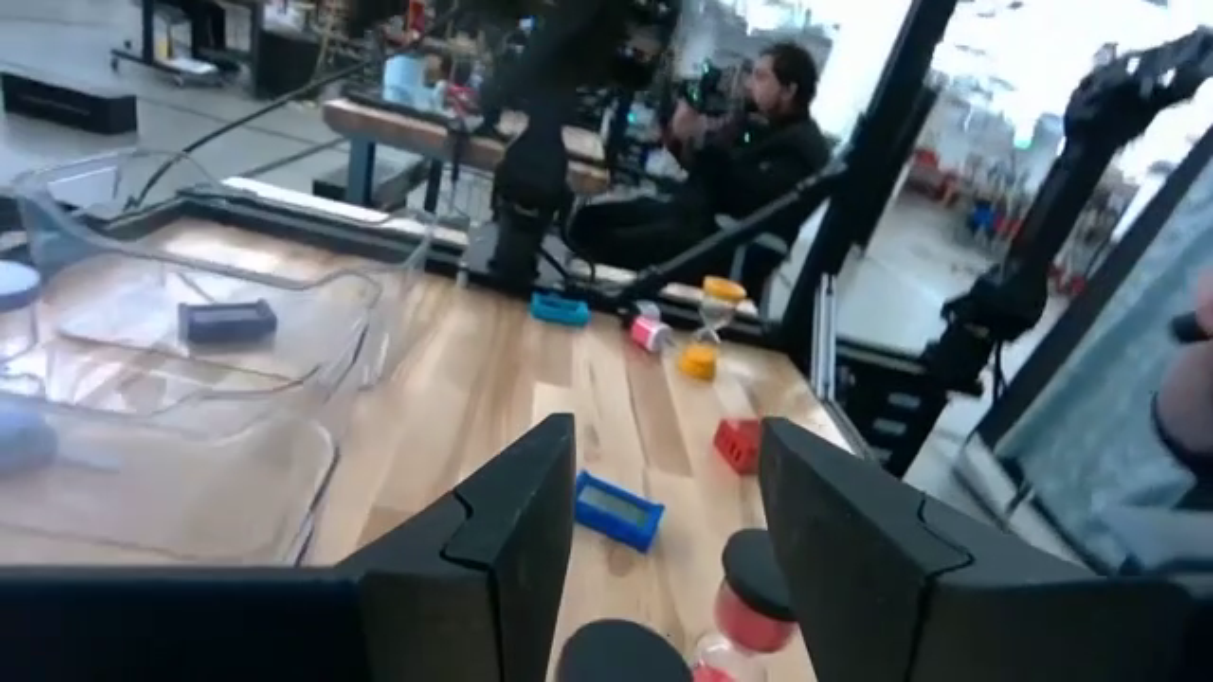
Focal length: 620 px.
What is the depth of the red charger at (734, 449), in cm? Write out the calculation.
True size ≈ 4.2 cm
Edge pixels: (733, 468), (738, 419)
Apparent size = √((738 - 733)² + (468 - 419)²) = 49 px
Distance = focal length × true size / apparent size = 620 × 4.2 / 49 = 53.1 cm
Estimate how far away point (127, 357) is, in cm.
41.8
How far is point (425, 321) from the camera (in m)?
0.581
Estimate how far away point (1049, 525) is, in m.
2.266
